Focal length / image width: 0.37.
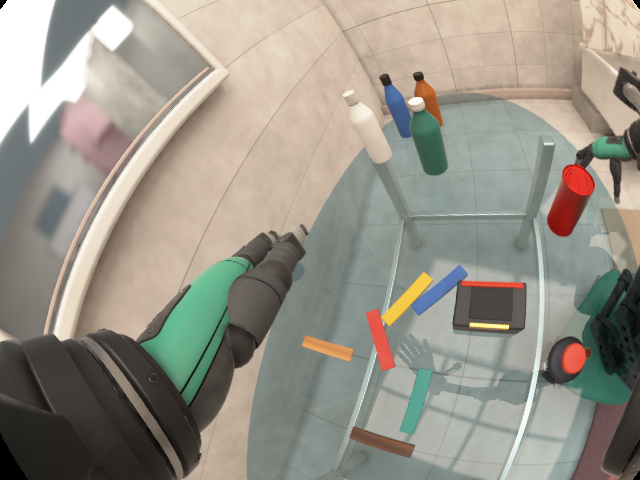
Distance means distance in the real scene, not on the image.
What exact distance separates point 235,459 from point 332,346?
878 millimetres

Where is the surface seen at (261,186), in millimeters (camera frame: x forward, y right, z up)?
(884, -226, 207)

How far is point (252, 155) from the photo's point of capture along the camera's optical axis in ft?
2.755

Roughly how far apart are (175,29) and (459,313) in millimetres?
1063

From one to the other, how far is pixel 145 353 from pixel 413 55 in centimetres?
223.4

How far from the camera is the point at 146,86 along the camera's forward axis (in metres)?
0.434

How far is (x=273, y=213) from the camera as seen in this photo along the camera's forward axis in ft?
3.080

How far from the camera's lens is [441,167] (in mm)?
527

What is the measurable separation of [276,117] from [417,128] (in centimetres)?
68.6

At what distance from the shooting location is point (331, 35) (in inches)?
50.93

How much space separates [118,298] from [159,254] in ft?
0.583

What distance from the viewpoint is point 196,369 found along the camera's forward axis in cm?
6.1

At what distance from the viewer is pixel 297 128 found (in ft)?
3.421

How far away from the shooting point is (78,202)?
0.337 m

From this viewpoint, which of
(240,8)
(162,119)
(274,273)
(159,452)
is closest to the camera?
(159,452)

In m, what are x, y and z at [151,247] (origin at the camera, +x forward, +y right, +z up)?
(0.549, -0.471, -0.021)

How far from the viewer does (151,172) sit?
0.537 meters

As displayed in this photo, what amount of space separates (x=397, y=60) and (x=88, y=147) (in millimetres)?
2130

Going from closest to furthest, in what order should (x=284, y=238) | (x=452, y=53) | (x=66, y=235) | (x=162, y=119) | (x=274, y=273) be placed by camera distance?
(x=274, y=273), (x=284, y=238), (x=66, y=235), (x=162, y=119), (x=452, y=53)

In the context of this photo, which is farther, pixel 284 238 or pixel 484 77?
pixel 484 77

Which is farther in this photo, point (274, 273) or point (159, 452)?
point (274, 273)

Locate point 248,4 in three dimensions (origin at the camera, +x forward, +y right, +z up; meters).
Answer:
(0.706, -0.346, 1.139)

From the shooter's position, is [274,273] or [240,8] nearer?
[274,273]
